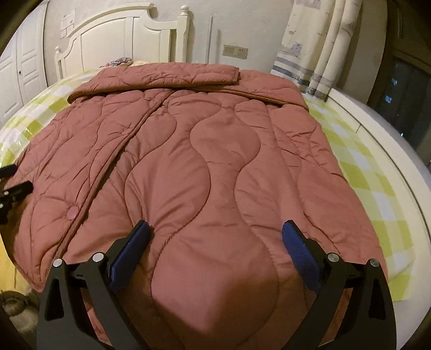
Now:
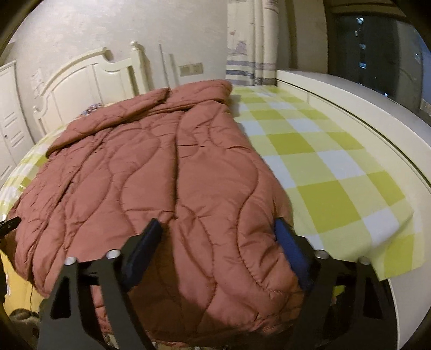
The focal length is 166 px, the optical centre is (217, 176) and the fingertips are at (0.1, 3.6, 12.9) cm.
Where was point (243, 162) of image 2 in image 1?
[350, 195]
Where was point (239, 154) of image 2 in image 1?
[342, 184]
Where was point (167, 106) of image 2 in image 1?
[248, 91]
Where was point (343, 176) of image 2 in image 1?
[386, 219]
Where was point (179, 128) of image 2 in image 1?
[273, 126]
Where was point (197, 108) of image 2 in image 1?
[291, 111]
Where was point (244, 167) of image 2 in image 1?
[353, 201]
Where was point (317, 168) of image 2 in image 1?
[373, 207]
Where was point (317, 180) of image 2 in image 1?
[374, 218]
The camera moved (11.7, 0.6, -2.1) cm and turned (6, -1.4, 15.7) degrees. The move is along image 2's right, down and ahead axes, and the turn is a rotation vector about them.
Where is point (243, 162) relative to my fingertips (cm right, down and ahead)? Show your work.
In image 1: (350, 195)
Lens distortion: too large to triangulate
Estimated depth ≈ 14.9 cm
Right of the camera = (x - centre x) * depth / focal length = (243 - 217) * 14.9 / 166 = 2.3 cm
Down from the camera = (y - centre y) * depth / focal length = (162 - 176) * 14.9 / 166 = -1.3 cm
From the fingertips = (right, down, depth) - fingertips = (2.3, -1.3, 14.9) - (0.1, 3.6, 12.9) = (2.2, -4.9, 2.0) cm
Is that point where the fingertips would close? no
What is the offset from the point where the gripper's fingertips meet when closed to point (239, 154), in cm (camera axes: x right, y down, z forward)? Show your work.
In image 1: (342, 184)
Lens distortion: too large to triangulate
Estimated depth ≈ 16.0 cm
Right of the camera = (x - centre x) * depth / focal length = (239 - 217) * 16.0 / 166 = 2.1 cm
Down from the camera = (y - centre y) * depth / focal length = (154 - 176) * 16.0 / 166 = -2.1 cm
From the fingertips = (right, down, depth) - fingertips = (2.1, -2.1, 16.0) - (0.1, 3.6, 12.9) = (2.0, -5.7, 3.1) cm
Is that point where the fingertips would close? no
